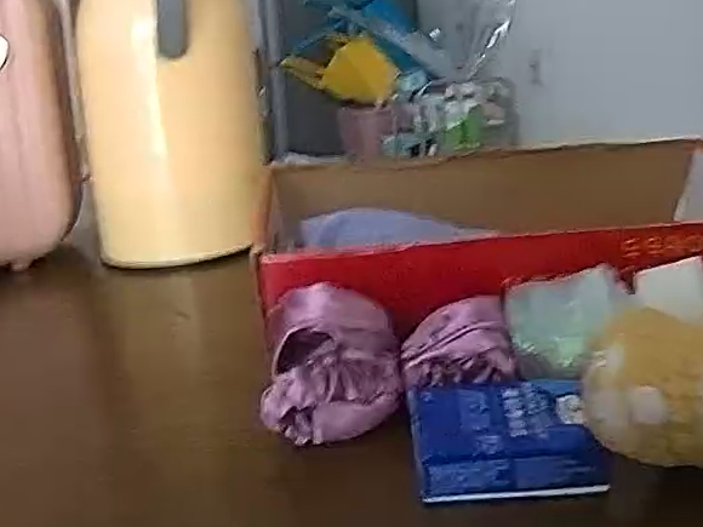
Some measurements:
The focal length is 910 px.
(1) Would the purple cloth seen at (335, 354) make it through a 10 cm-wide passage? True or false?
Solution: True.
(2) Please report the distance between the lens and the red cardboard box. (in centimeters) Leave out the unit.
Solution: 67.0
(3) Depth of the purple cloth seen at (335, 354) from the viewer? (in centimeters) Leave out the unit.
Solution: 39.5
